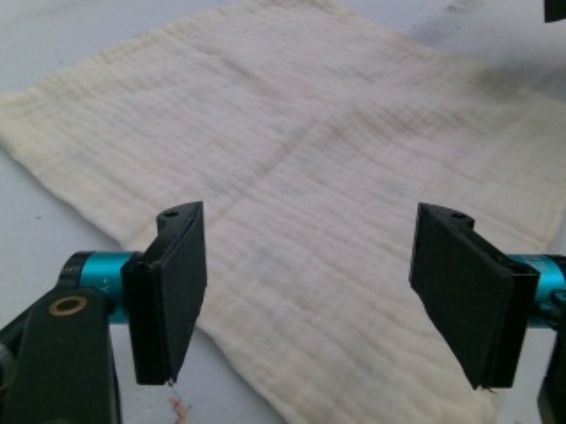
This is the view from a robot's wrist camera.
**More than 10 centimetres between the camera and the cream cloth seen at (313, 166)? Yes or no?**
Yes

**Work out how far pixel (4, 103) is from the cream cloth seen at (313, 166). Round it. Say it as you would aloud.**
Nineteen centimetres

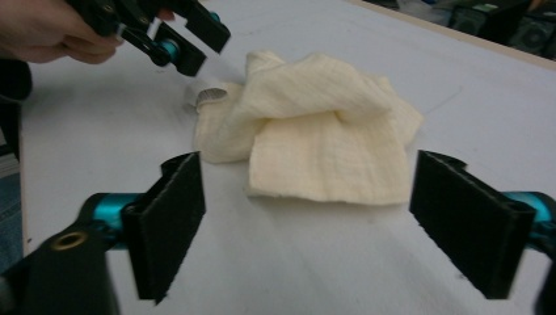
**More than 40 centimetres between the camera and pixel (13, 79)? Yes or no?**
No

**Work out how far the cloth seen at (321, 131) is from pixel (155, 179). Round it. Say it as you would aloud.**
Thirteen centimetres

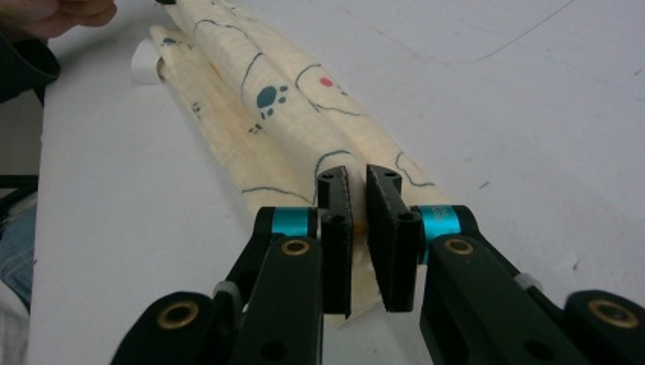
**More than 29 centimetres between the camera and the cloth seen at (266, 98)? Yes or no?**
No

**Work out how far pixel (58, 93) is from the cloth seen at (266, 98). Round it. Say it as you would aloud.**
Twenty-eight centimetres

